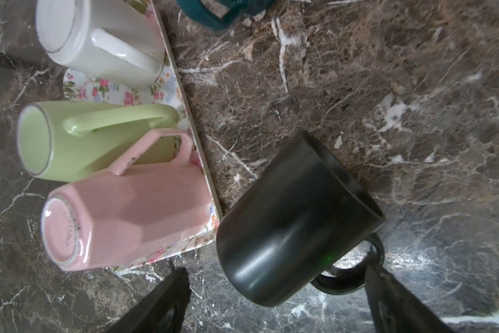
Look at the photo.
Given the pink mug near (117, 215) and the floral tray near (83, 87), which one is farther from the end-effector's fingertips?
floral tray
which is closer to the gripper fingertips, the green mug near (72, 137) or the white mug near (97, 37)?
green mug
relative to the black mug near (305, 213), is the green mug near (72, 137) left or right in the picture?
left
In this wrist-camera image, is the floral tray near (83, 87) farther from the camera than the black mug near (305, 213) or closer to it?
farther
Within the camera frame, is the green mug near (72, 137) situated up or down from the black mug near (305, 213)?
up
